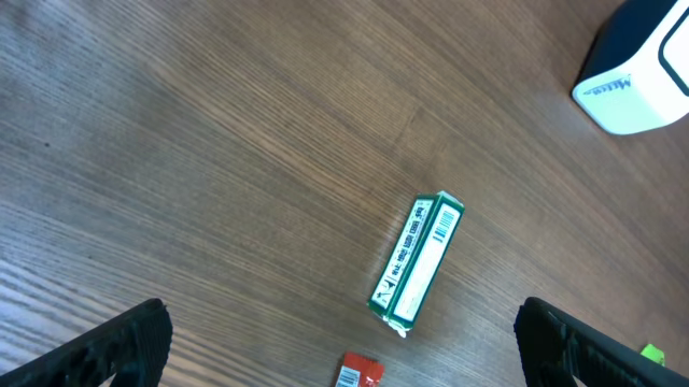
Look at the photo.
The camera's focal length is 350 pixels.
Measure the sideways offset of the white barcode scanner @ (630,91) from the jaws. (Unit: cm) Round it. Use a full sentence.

Relative to the jaws, the side-to-side position of the white barcode scanner @ (630,91) is 25 centimetres right.

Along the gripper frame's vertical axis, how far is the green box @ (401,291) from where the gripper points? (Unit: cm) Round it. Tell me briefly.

Go 9 centimetres down.

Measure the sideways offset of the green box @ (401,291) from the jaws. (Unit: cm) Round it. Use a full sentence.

Relative to the jaws, the side-to-side position of the green box @ (401,291) is 4 centimetres right.

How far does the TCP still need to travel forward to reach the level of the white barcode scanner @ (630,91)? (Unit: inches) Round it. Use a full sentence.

The remaining forward travel before the fingers are even with the white barcode scanner @ (630,91) is 10 inches.

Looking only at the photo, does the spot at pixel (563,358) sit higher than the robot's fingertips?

No.

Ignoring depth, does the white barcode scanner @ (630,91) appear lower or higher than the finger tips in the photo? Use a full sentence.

The white barcode scanner @ (630,91) is higher in the photo.

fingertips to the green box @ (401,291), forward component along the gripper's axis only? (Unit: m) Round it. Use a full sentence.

Projected onto the approach axis, the distance from the fingertips to the green box @ (401,291) comes to 0.11 metres.

